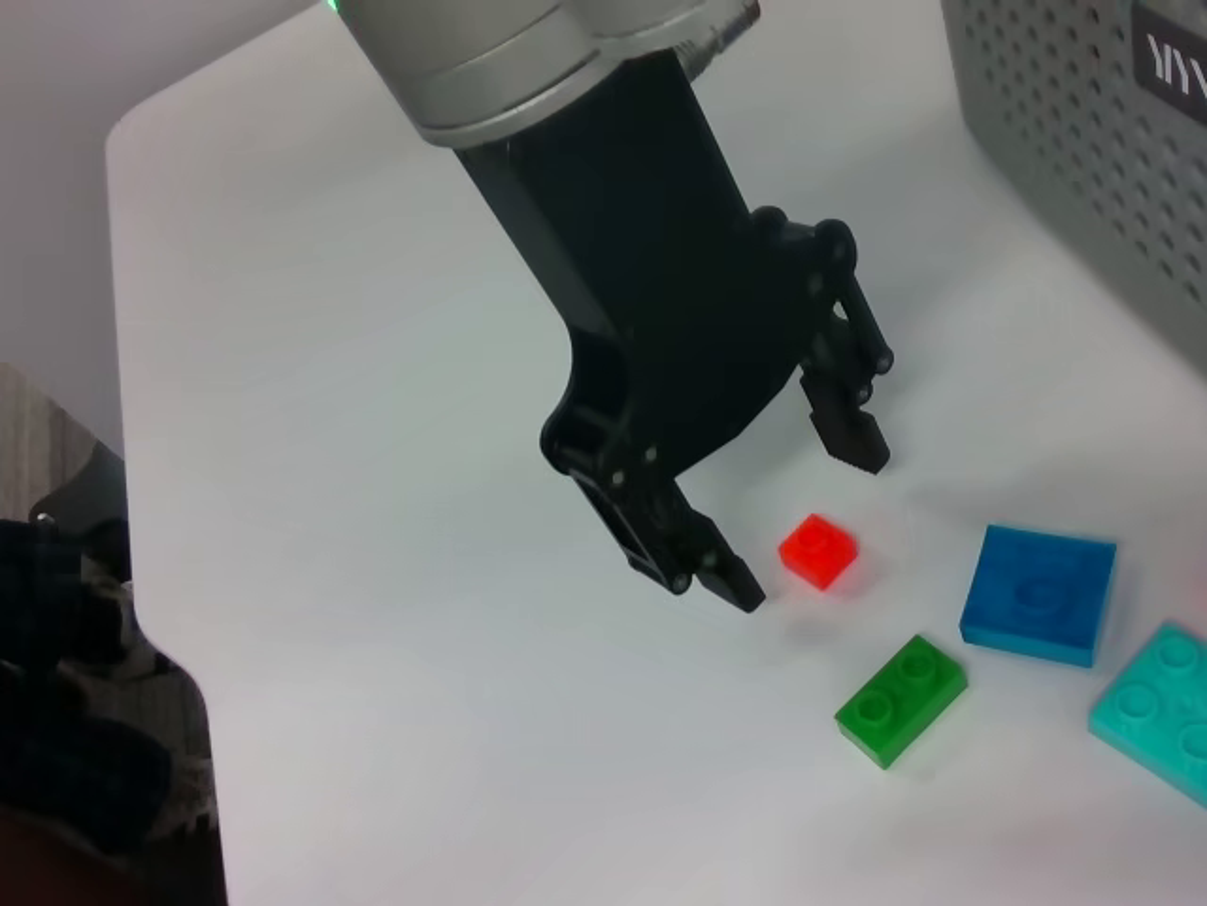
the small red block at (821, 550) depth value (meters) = 0.323
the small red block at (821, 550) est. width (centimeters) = 1.9
